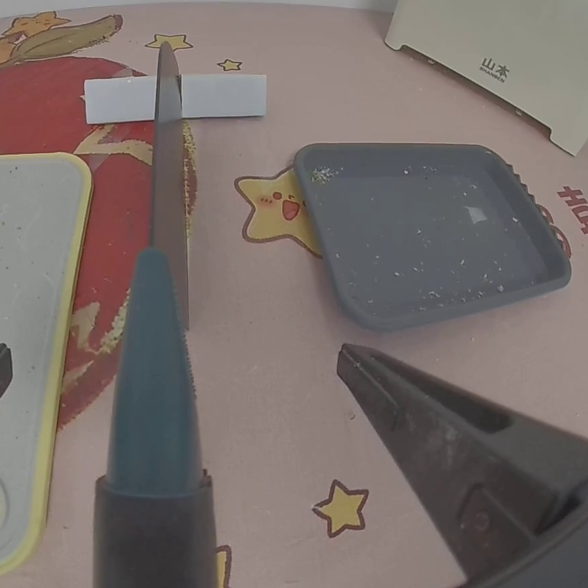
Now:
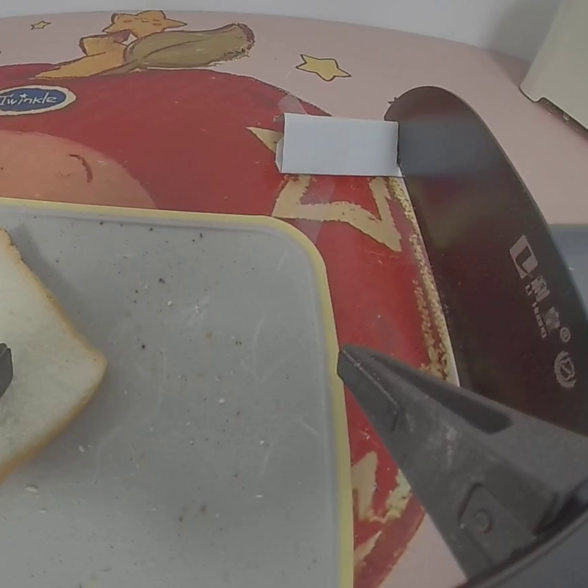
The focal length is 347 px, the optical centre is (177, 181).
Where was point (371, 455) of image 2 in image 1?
[95, 304]
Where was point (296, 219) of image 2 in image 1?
[89, 154]
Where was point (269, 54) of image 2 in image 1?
[126, 37]
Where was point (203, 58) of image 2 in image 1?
[70, 47]
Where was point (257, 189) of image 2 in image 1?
[70, 137]
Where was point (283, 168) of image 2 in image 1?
[88, 120]
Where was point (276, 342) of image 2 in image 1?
[43, 227]
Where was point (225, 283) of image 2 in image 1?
[21, 195]
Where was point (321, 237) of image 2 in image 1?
[103, 164]
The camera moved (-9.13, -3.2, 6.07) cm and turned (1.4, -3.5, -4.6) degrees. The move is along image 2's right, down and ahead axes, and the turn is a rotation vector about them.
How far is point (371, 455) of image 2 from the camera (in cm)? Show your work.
In image 1: (95, 304)
Lens distortion: too large to triangulate
Estimated depth ≈ 8.2 cm
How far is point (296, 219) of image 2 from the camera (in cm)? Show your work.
In image 1: (89, 154)
Lens distortion: small
Corrected for the turn = (89, 154) rotated by (-1.4, 3.5, 4.6) degrees = (113, 157)
Disparity in x = 113 − 296 = -183 px
Pixels from centre = 113 − 177 = -64 px
Depth = (focal length × move right − pixels from centre × move ahead) ÷ disparity = (347 × (-9.13) − (-64) × 6.07) ÷ (-183) = (-3168.11 − (-388.48)) ÷ (-183) = -2779.63 ÷ (-183) = 15.2 cm
